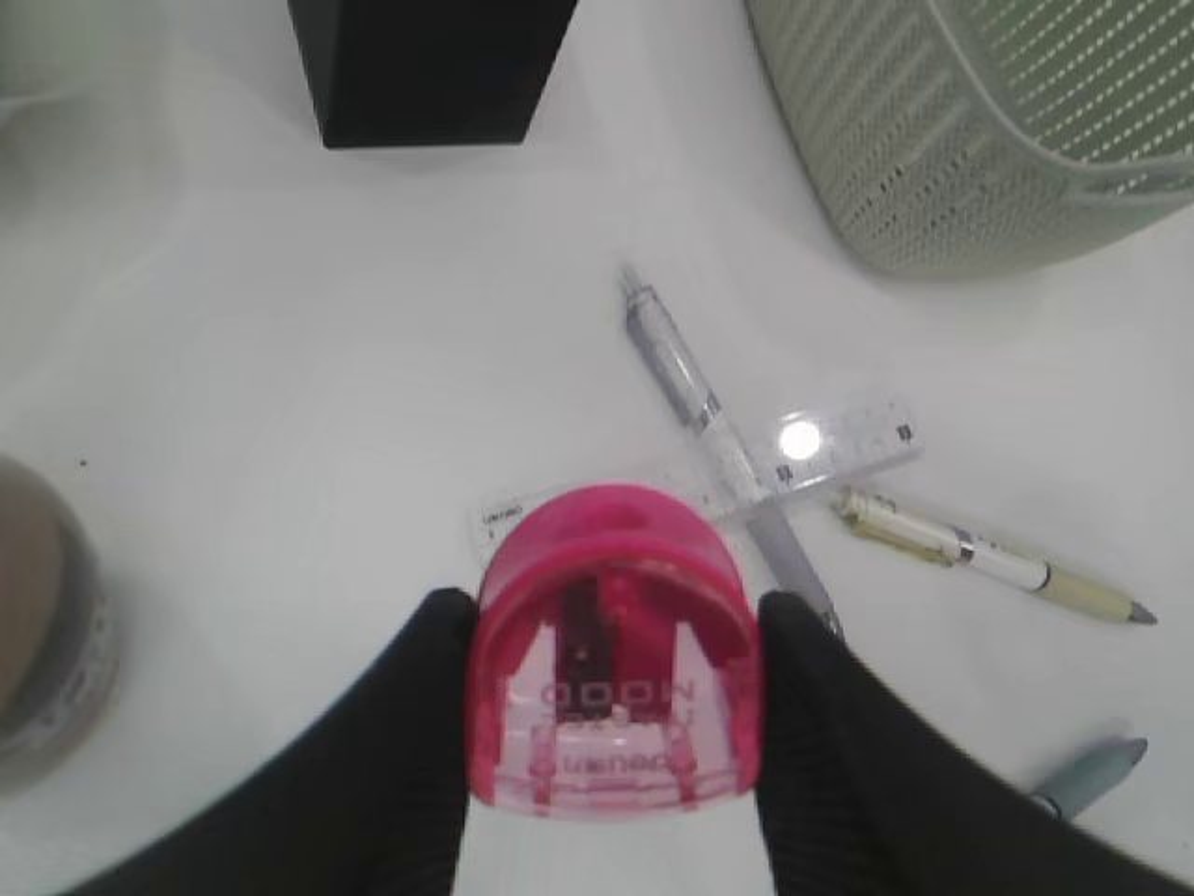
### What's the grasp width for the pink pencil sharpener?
About 3 centimetres

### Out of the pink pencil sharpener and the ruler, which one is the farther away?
The ruler

